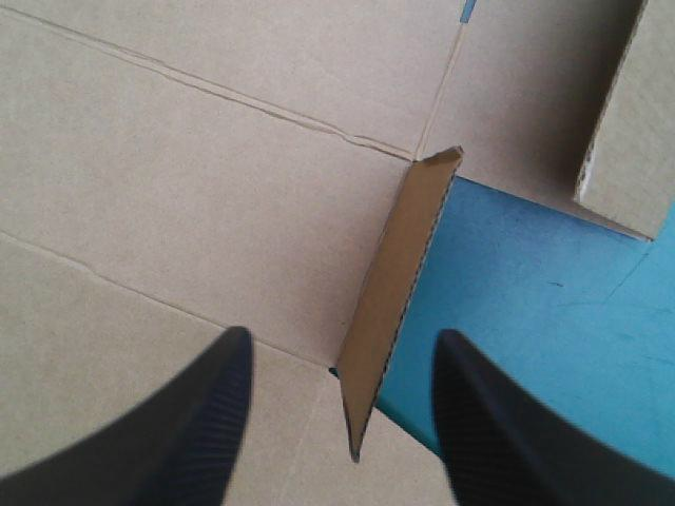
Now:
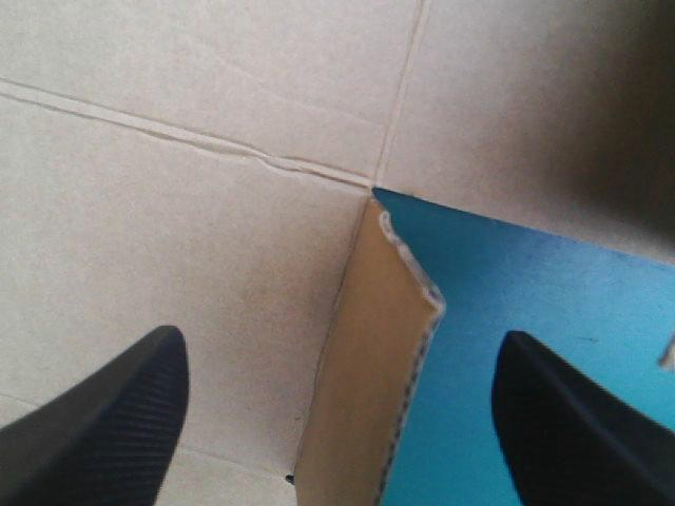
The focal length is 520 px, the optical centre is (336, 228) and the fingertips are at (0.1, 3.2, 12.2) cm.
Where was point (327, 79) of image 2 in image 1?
[390, 87]
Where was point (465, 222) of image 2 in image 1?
[474, 190]
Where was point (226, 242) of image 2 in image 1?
[309, 191]
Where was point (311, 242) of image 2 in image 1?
[367, 195]
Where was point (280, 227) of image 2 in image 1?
[347, 183]
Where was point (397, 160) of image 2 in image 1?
[431, 143]
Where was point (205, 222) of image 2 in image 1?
[296, 176]
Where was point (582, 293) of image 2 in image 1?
[553, 249]
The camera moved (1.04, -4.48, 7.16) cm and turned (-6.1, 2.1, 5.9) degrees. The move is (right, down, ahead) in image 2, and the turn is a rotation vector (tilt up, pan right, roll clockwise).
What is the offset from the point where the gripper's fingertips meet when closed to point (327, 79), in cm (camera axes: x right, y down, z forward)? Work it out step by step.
Same point in image 1: (390, 87)
Lens distortion: small
Without the rotation = (390, 87) rotated by (6.1, -2.1, -5.9) degrees = (354, 22)
Shift in y = 22 - 79 = -57 px
Pixels from centre = 22 - 228 = -206 px
Depth = (focal length * move down - pixels from centre * move ahead) / shift = (520 * (-4.48) - (-206) * 7.16) / (-57) = (-2329.6 - (-1474.96)) / (-57) = -854.64 / (-57) = 15.0 cm
Right of the camera = (x - centre x) * depth / focal length = (327 - 336) * 15.0 / 520 = -0.3 cm
Down from the camera = (y - centre y) * depth / focal length = (79 - 228) * 15.0 / 520 = -4.3 cm
From the fingertips = (right, down, depth) - fingertips = (-0.3, -4.3, 15.0) - (0.1, 3.2, 12.2) = (-0.4, -7.5, 2.8) cm
Between the fingers? no
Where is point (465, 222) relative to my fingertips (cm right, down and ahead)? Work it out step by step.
Same point in image 1: (474, 190)
Lens distortion: small
Without the rotation = (474, 190) rotated by (6.1, -2.1, -5.9) degrees = (448, 121)
Shift in y = 121 - 222 = -101 px
Pixels from centre = 121 - 228 = -107 px
Depth = (focal length * move down - pixels from centre * move ahead) / shift = (520 * (-4.48) - (-107) * 7.16) / (-101) = (-2329.6 - (-766.12)) / (-101) = -1563.48 / (-101) = 15.5 cm
Right of the camera = (x - centre x) * depth / focal length = (465 - 336) * 15.5 / 520 = 3.8 cm
Down from the camera = (y - centre y) * depth / focal length = (222 - 228) * 15.5 / 520 = -0.2 cm
From the fingertips = (right, down, depth) - fingertips = (3.8, -0.2, 15.5) - (0.1, 3.2, 12.2) = (3.7, -3.4, 3.3) cm
Between the fingers? no
